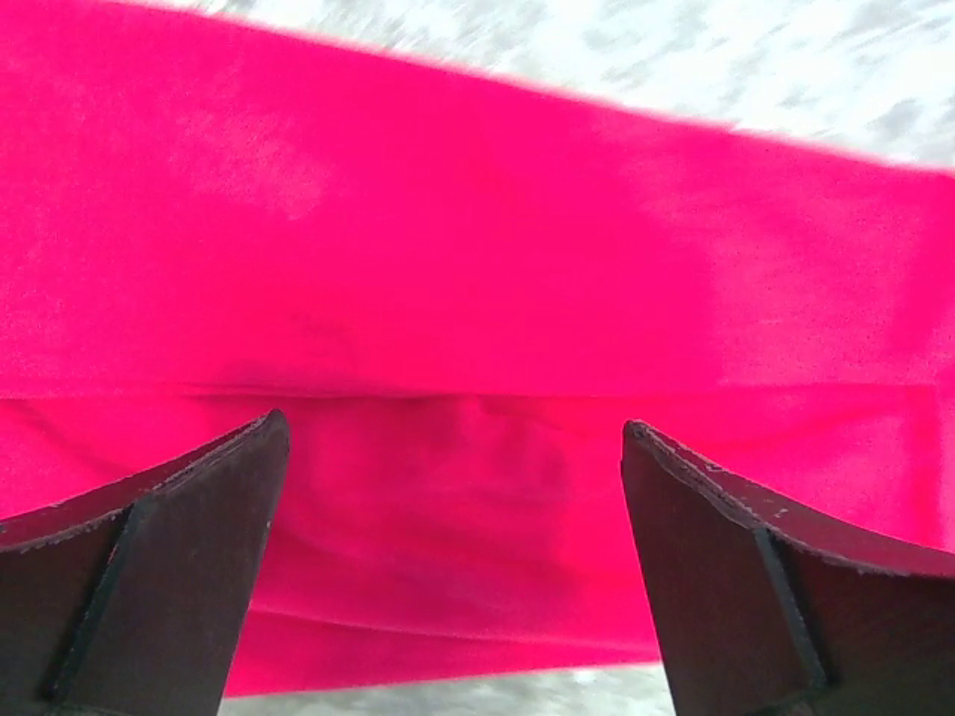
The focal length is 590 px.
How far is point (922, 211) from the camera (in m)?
0.24
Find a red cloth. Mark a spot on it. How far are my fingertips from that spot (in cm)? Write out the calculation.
Where the fingertips would meet: pixel (452, 431), depth ≈ 14.9 cm
Red cloth: pixel (458, 269), depth ≈ 18.4 cm
Forward = object depth - fingertip depth = 18.4 - 14.9 = 3.5 cm
Right of the fingertips ≈ 0.1 cm
Down from the fingertips ≈ -4.7 cm
Distance = sqrt(forward^2 + right^2 + down^2) = sqrt(3.5^2 + 0.1^2 + (-4.7)^2) = 5.9 cm
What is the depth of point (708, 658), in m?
0.09
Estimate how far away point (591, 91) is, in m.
0.19
